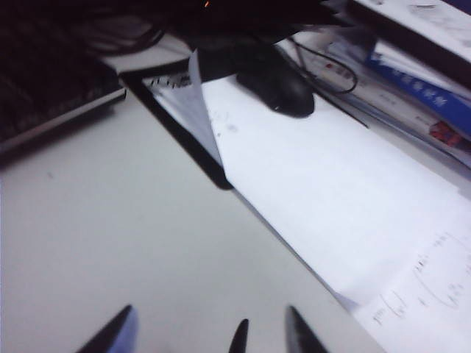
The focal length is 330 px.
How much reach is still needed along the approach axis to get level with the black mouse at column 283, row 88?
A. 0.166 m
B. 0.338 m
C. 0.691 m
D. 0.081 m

B

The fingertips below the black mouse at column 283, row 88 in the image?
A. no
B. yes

B

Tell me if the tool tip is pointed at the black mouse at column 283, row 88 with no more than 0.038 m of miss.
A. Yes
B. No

B

